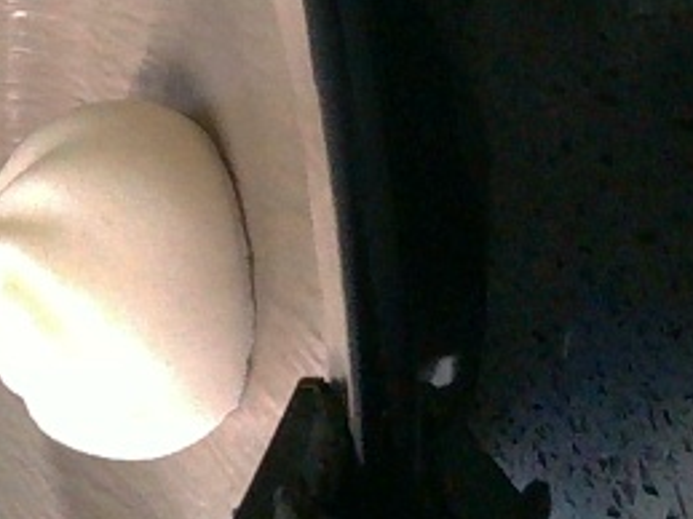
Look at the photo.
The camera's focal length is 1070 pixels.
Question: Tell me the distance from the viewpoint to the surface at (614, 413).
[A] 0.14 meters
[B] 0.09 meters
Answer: A

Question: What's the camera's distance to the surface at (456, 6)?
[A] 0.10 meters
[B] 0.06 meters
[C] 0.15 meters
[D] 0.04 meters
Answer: C

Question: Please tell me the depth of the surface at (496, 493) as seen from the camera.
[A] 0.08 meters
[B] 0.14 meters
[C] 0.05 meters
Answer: A

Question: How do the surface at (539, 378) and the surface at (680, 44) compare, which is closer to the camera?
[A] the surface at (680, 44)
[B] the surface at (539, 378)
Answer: A

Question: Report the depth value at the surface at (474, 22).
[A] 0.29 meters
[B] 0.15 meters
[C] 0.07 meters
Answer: B

